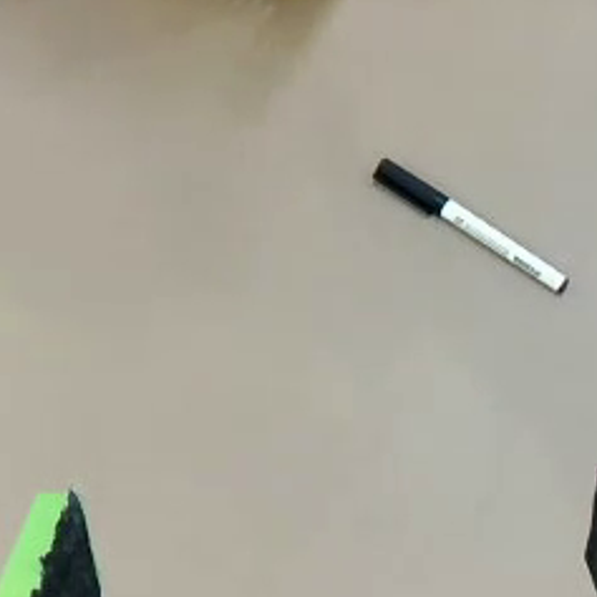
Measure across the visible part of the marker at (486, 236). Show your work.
True size ≈ 13.3 cm
Edge pixels: (379, 168), (564, 285)
Size in the image = √((564 - 379)² + (285 - 168)²) = 219 px
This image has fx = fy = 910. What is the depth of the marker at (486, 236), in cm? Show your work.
Depth = focal length · true size / size in the image = 910 · 13.3 / 219 = 55.3 cm
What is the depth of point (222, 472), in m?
0.51
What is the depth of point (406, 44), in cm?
60.5
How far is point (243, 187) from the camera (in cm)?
58.2
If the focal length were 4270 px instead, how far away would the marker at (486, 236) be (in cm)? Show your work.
Depth = focal length · true size / size in the image = 4270 · 13.3 / 219 = 259.3 cm
